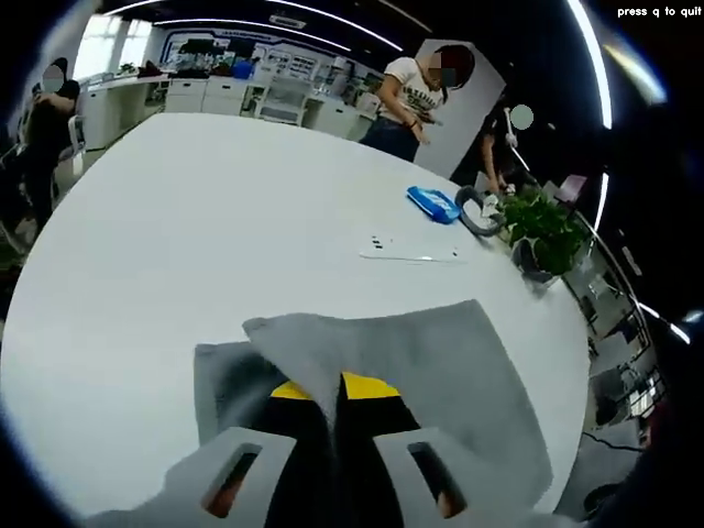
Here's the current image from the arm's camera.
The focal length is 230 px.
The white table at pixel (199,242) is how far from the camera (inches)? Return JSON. {"result_in": 8.1}
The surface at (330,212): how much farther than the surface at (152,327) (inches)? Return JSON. {"result_in": 8.4}
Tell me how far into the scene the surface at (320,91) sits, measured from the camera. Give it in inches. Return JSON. {"result_in": 82.6}
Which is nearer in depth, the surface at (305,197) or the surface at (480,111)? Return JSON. {"result": "surface at (305,197)"}
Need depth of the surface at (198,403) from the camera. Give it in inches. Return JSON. {"result_in": 4.4}
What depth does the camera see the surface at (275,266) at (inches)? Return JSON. {"result_in": 9.0}
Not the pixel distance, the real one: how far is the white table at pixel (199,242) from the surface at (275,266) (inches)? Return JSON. {"result_in": 3.4}
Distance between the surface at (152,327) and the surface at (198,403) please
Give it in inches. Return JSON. {"result_in": 2.7}
